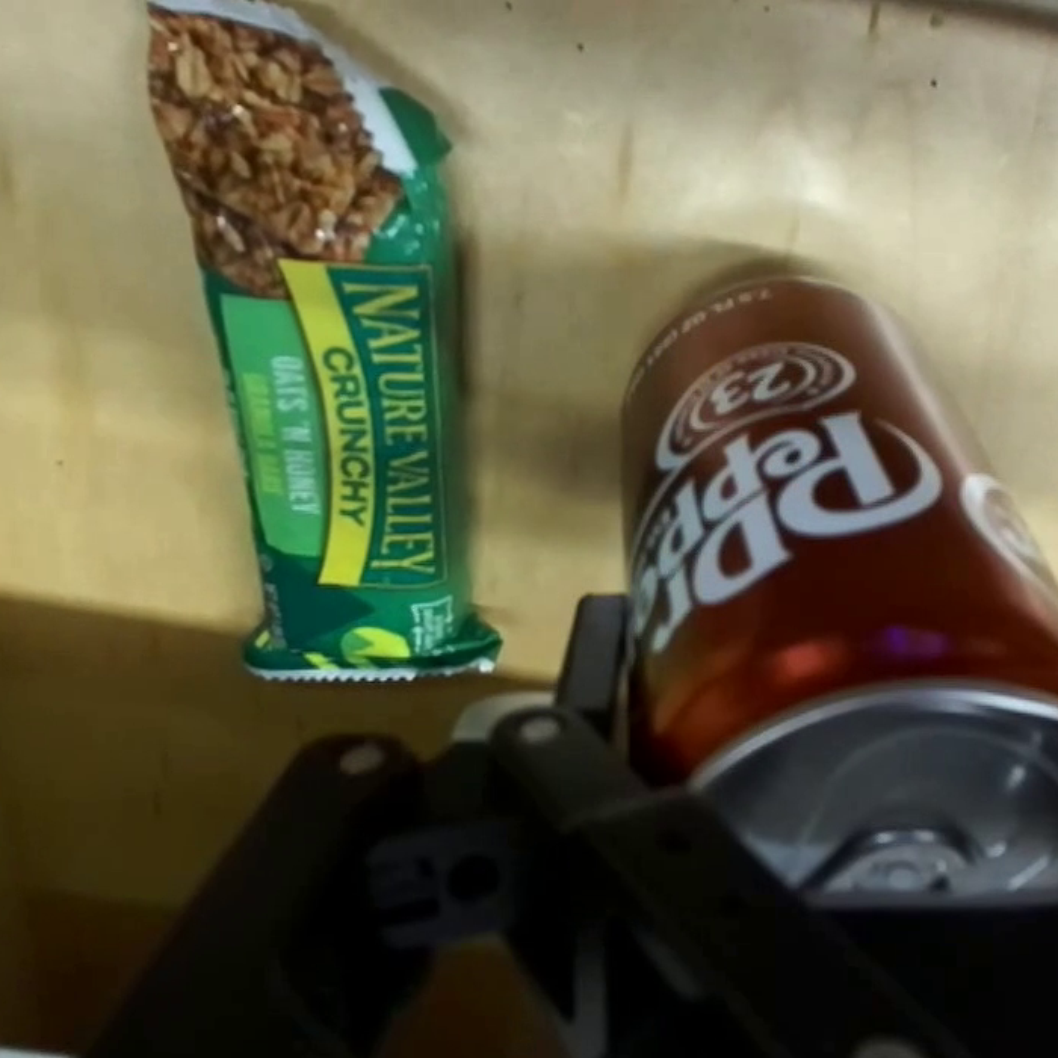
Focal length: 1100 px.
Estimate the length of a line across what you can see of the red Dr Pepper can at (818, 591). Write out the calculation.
Physical size: about 5.3 cm
Edges: (633, 598), (1056, 583)
Size in pixels = sqrt((1056 - 633)^2 + (598 - 583)^2) = 423 px
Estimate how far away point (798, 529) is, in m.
0.14
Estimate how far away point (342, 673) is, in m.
0.23
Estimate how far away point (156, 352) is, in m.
0.22
